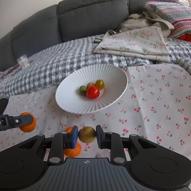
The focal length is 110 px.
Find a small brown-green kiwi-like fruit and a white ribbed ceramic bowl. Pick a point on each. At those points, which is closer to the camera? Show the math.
Small brown-green kiwi-like fruit: at (86, 135), depth ≈ 12.3 cm
White ribbed ceramic bowl: at (72, 101), depth ≈ 31.3 cm
Compare the depths: 12.3 < 31.3
Closer: small brown-green kiwi-like fruit
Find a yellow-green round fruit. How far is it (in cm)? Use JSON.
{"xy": [99, 84], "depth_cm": 31.8}
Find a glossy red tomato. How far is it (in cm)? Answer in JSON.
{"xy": [92, 92], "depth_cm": 30.1}
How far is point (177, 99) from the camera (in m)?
0.215
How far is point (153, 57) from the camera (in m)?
0.322
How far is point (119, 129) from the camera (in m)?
0.231
